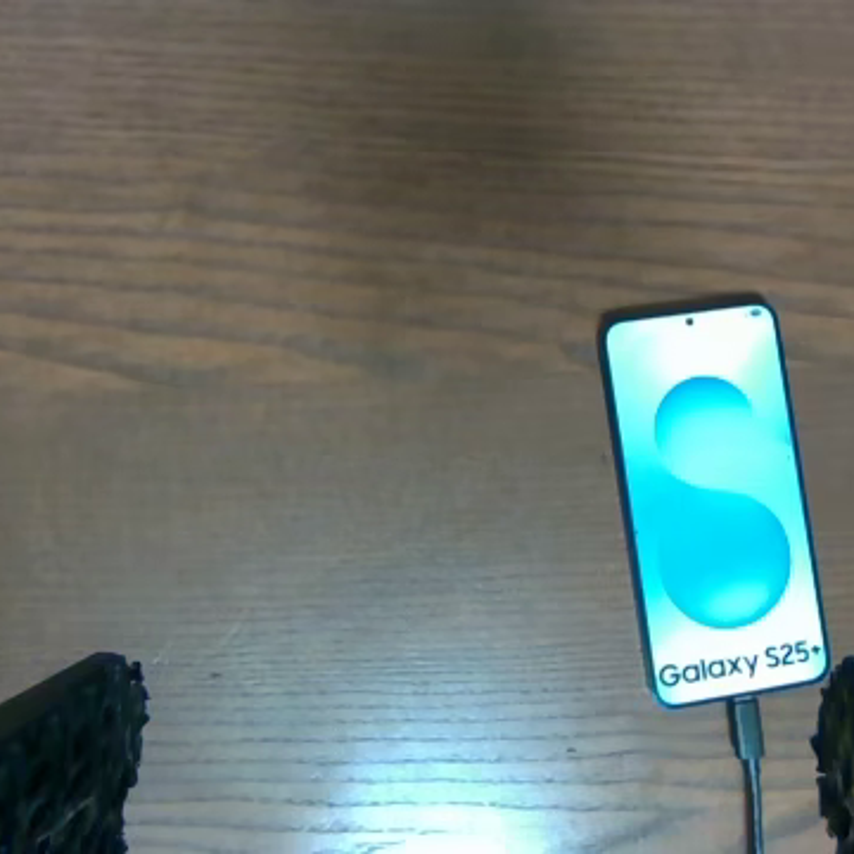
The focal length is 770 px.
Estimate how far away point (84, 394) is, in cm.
29.5
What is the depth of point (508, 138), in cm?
31.9
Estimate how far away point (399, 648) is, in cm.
30.3
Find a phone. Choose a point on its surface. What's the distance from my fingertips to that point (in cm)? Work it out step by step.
Where the fingertips would meet: pixel (479, 701), depth ≈ 9.5 cm
Phone: pixel (689, 354), depth ≈ 31.3 cm
Ahead = object depth - fingertip depth = 31.3 - 9.5 = 21.8 cm
Right of the fingertips ≈ 8.3 cm
Down from the fingertips ≈ -6.4 cm
Total distance = √(ahead² + right² + down²) = √(21.8² + 8.3² + (-6.4)²) = 24.2 cm
